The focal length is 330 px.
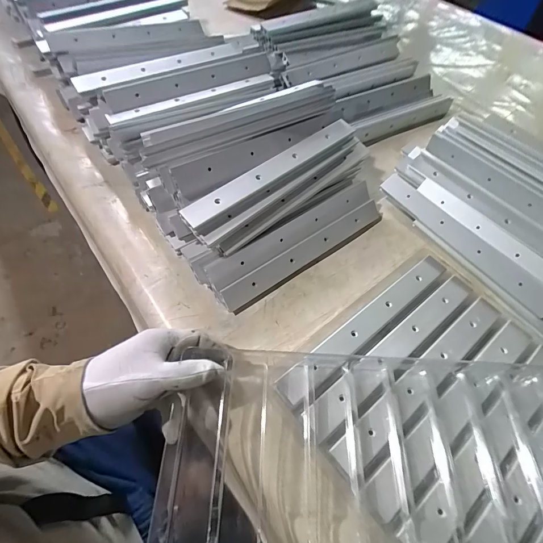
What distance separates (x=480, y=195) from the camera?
1.472 ft

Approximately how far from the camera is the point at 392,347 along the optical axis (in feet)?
1.149

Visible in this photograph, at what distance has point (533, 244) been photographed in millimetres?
423

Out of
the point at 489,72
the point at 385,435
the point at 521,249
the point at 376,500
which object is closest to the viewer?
the point at 376,500

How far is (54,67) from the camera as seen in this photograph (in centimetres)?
49.3

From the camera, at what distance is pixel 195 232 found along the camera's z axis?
1.149 ft

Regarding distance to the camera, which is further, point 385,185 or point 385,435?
point 385,185

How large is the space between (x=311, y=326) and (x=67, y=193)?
0.404 m

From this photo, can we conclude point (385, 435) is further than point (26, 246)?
No

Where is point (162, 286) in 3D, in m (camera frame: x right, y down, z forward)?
(-0.133, 0.018, 0.400)

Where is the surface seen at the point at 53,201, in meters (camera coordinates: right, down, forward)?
(-0.805, -0.257, 1.209)

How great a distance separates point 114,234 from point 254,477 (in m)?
0.327

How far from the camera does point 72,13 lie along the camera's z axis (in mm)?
457

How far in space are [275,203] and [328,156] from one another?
3.87 inches

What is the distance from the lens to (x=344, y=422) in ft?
1.014

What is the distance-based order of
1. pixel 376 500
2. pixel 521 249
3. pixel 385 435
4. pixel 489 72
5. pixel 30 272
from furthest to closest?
pixel 30 272, pixel 489 72, pixel 521 249, pixel 385 435, pixel 376 500

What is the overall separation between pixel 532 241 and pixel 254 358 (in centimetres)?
38.8

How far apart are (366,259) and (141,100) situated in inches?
14.30

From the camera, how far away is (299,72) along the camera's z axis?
1.762 ft

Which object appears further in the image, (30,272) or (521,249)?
(30,272)

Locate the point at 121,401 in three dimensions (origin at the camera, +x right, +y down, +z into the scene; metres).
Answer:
(-0.123, 0.107, 0.270)

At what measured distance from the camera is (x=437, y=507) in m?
0.277

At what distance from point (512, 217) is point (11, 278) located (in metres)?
1.319
